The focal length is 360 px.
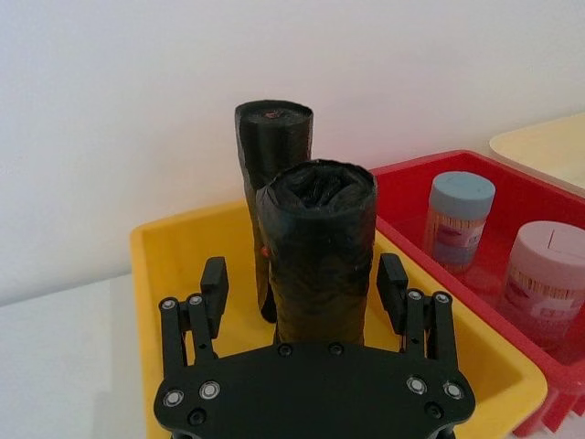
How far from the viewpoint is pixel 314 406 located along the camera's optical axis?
0.102 m

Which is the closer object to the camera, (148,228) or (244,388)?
(244,388)

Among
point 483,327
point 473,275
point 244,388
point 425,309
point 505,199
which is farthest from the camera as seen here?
point 505,199

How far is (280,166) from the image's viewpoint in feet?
0.711

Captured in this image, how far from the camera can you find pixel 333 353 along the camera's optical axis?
0.390ft

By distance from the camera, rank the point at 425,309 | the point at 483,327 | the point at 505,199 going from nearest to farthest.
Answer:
the point at 425,309
the point at 483,327
the point at 505,199

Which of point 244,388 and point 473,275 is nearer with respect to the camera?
point 244,388

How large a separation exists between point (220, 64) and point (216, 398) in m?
0.252

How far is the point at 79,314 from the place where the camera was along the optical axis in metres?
0.306

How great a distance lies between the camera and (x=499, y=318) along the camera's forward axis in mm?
201

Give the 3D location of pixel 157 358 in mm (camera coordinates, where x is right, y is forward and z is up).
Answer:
(-71, 190, -74)

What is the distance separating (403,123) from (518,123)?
0.186 metres

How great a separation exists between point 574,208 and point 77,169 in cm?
41.2

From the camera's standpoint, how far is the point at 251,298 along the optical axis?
311 millimetres

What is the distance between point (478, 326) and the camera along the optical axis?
195 millimetres

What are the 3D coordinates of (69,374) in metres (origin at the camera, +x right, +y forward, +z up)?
(-0.161, 0.257, -0.111)

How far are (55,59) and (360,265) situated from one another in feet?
0.799

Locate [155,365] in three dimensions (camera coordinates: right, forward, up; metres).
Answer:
(-0.071, 0.187, -0.076)

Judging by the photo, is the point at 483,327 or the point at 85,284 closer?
the point at 483,327

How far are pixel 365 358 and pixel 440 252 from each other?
0.753 feet

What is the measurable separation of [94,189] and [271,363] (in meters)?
0.250

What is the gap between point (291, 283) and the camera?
0.466ft

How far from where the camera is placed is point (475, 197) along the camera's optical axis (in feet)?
0.924
